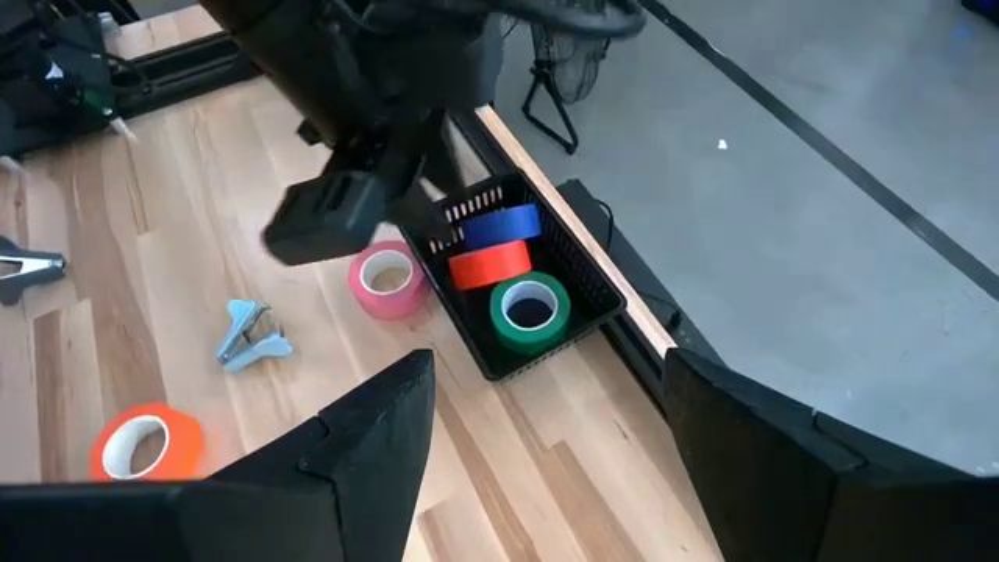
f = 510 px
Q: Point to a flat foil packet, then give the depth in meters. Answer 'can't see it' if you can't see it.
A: can't see it
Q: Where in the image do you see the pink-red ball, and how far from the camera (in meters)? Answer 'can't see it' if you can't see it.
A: can't see it
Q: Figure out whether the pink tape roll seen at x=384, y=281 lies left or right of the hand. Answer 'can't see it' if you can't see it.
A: left
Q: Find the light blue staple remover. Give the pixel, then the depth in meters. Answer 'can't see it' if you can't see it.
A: x=247, y=337, 0.394 m
